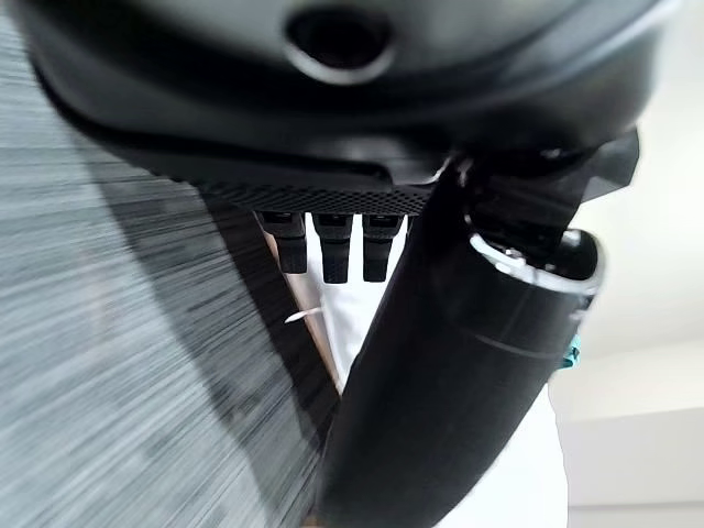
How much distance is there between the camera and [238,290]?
2.538 feet

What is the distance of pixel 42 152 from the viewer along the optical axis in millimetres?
523

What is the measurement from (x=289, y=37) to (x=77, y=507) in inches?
26.46

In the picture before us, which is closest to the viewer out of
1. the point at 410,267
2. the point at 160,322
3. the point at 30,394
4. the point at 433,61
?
the point at 433,61

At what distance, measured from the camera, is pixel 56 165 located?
0.54m

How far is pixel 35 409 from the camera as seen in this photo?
446mm

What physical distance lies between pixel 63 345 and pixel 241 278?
350 mm

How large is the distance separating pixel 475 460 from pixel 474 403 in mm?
17

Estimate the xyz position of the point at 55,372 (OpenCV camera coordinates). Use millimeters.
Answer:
(-447, 137, 474)

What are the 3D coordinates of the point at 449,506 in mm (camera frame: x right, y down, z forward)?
(20, 57, 83)

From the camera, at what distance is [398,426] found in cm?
7.2

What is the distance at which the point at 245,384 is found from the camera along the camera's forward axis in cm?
73.3

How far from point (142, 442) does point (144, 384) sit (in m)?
0.09

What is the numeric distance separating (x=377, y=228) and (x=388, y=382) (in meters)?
0.10

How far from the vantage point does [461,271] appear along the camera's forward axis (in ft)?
0.19

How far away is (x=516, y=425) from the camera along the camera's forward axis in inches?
2.75

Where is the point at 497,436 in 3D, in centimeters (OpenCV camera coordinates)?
(2.7, 3.3, 6.9)

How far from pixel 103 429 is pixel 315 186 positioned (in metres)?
0.64

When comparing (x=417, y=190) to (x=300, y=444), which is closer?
(x=417, y=190)

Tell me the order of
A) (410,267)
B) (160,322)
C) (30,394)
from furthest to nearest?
1. (160,322)
2. (30,394)
3. (410,267)

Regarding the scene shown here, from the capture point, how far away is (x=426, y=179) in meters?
0.06

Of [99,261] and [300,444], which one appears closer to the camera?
[99,261]
